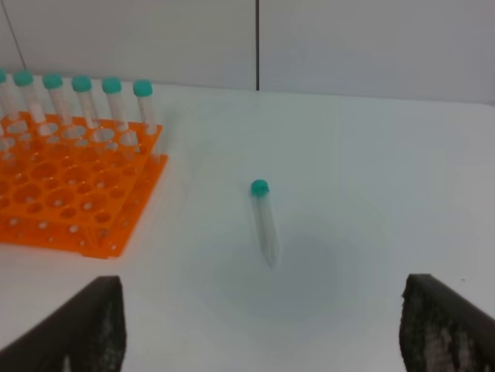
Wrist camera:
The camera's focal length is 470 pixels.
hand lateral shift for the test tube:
0.025 metres to the right.
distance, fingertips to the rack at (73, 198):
0.402 metres.
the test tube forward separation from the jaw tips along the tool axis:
0.359 metres.
